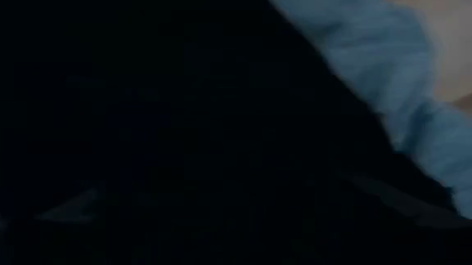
* **tool tip to the cloth at pixel (374, 61) along axis (mm):** 60
* **fingers-to-cloth at pixel (374, 61) vertical offset, tool frame (mm; count up as positive):** 35
* **the cloth at pixel (374, 61) left/right from fingers (mm; count right as positive):** 85
